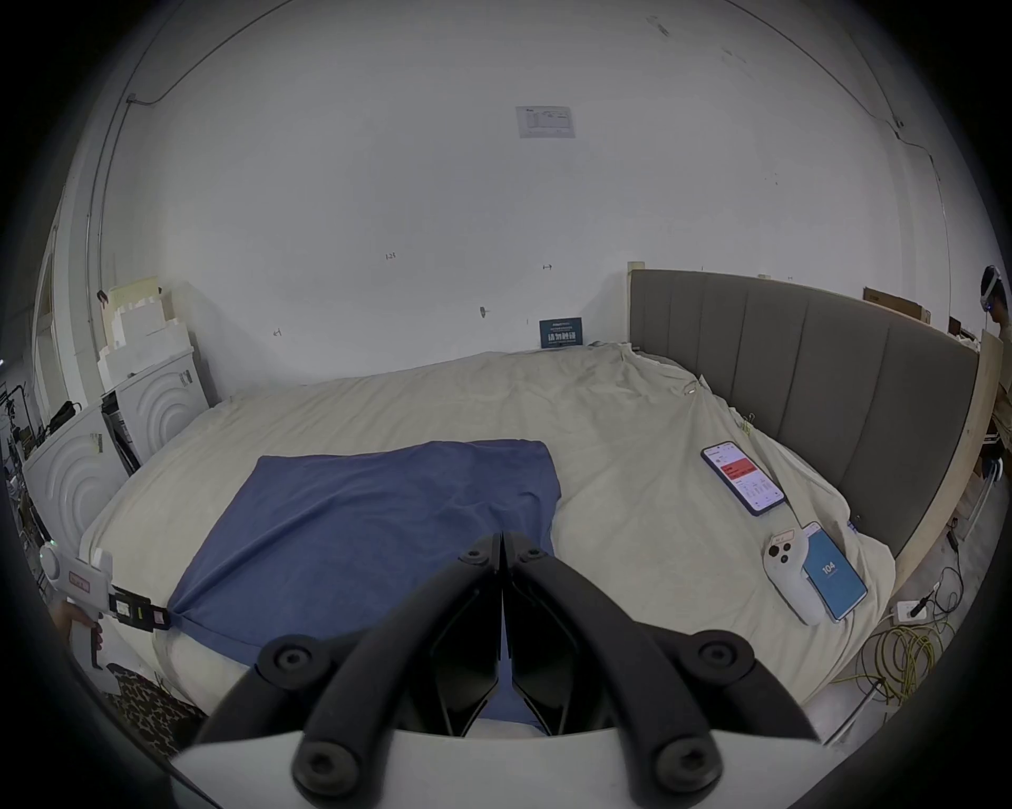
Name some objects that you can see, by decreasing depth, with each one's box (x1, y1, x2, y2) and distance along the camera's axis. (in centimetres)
dark blue card: [539, 318, 583, 349]; 120.9 cm
smartphone: [701, 441, 786, 516]; 34.3 cm

